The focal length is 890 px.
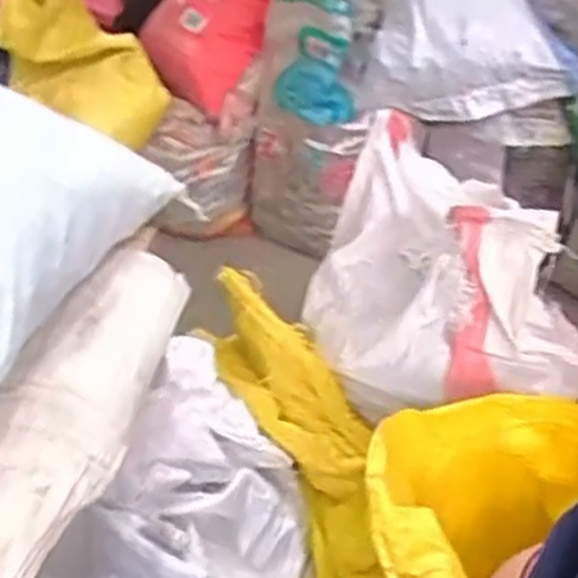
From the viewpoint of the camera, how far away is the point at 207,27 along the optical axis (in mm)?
1598

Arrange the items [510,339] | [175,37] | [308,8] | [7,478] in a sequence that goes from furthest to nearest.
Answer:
[175,37] > [308,8] > [510,339] > [7,478]

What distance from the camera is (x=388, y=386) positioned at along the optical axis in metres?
0.89

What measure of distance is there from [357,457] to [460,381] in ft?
0.41

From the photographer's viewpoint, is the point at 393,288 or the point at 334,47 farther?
the point at 334,47

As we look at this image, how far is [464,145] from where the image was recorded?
61.00 inches

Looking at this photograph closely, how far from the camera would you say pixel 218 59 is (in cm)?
161.8

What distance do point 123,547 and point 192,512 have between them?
7.8cm

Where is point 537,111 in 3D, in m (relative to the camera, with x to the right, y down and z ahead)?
(0.434, -0.309, 1.532)

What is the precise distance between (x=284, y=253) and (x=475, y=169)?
404 millimetres

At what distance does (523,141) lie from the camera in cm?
158.3

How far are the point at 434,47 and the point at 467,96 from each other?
12.6 cm

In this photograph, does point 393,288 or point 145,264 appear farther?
point 393,288

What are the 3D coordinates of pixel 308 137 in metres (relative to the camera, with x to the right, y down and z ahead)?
(0.035, -0.264, 1.539)

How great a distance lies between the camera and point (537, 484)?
0.79 metres

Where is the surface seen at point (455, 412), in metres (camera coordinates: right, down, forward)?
(0.140, 0.103, 0.756)

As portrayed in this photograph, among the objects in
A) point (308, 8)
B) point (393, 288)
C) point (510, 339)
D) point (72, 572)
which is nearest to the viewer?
point (72, 572)

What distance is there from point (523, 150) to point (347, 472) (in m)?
0.94

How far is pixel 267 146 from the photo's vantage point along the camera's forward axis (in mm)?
1622

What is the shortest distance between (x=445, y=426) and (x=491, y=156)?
36.36 inches

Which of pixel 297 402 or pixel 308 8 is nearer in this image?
pixel 297 402

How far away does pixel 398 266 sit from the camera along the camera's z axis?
0.95m

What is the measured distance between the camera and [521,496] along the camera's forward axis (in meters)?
0.78
